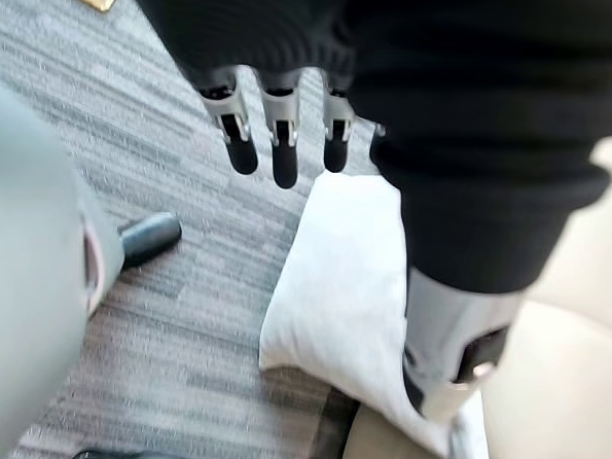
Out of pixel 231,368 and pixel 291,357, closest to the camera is pixel 291,357.
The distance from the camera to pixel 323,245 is fifty-two centimetres.
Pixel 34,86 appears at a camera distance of fifty-three centimetres.
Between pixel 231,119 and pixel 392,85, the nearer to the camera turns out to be pixel 392,85.
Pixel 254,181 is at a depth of sixty-six centimetres.
